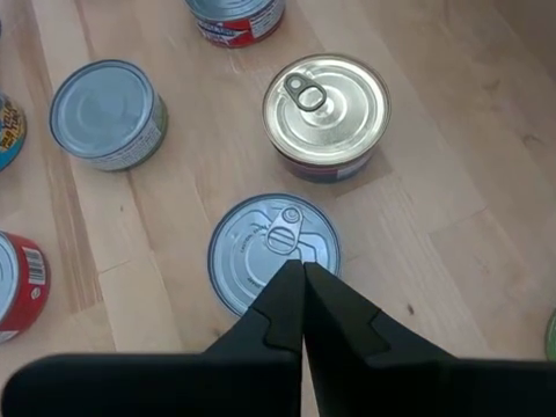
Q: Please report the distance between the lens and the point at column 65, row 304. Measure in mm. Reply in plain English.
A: Relative to the camera, the point at column 65, row 304 sits at a depth of 278 millimeters.
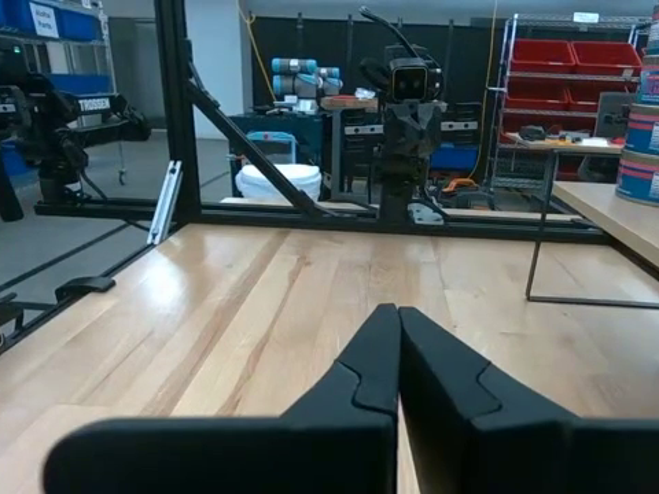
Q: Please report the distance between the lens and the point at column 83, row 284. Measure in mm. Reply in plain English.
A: Relative to the camera, the point at column 83, row 284 sits at a depth of 539 millimeters.
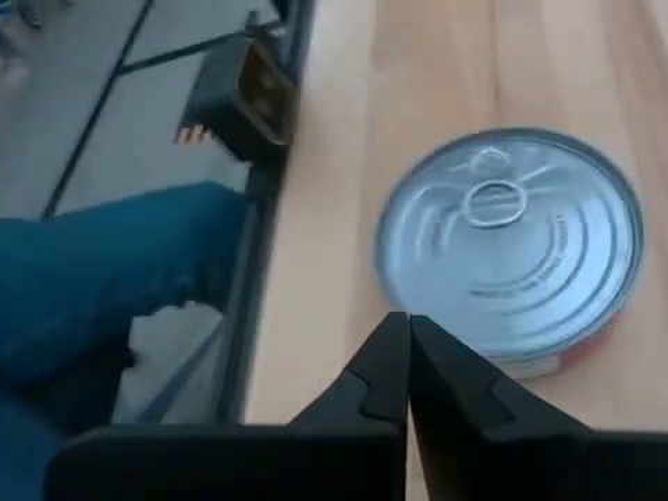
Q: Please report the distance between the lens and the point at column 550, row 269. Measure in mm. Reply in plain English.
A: Relative to the camera, the point at column 550, row 269 sits at a depth of 131 millimeters.
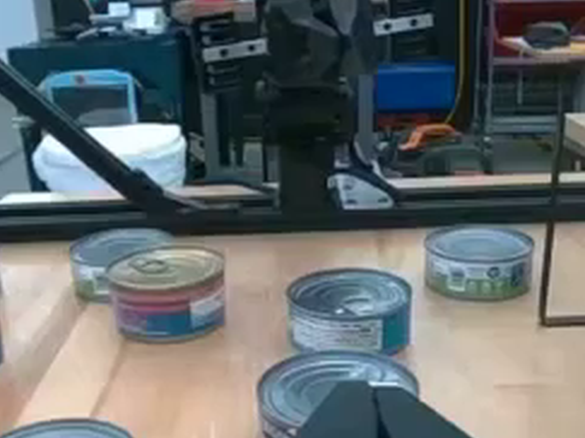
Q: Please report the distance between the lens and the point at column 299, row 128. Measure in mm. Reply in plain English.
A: Relative to the camera, the point at column 299, row 128 sits at a depth of 731 millimeters.
